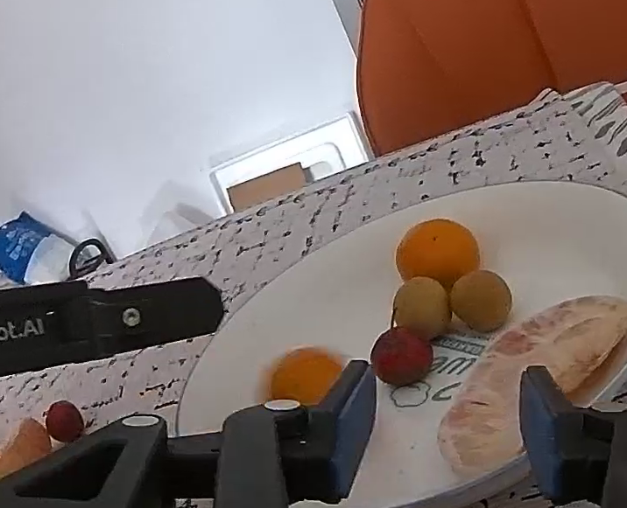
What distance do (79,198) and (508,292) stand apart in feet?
6.619

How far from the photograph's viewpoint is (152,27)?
1788 millimetres

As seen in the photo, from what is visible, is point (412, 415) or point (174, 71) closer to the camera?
point (412, 415)

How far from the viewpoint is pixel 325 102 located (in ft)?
5.918

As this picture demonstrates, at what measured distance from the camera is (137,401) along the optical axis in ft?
1.226

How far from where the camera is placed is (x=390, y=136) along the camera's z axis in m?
0.731

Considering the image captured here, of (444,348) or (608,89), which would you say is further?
(608,89)

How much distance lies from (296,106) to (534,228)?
1.593m

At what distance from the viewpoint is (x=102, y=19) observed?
1.800m

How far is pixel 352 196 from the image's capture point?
0.513 metres

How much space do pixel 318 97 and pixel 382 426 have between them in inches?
64.11

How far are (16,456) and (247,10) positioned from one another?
1608 mm

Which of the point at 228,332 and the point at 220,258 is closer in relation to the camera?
the point at 228,332

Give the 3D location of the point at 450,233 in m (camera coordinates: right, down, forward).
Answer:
(0.064, -0.009, 0.300)

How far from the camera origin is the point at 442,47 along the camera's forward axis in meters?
0.752

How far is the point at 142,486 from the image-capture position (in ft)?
0.257

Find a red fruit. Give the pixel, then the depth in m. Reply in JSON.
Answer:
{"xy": [401, 356], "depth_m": 0.257}

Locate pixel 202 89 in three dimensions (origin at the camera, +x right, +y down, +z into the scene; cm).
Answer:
(-33.2, -46.9, 184.7)
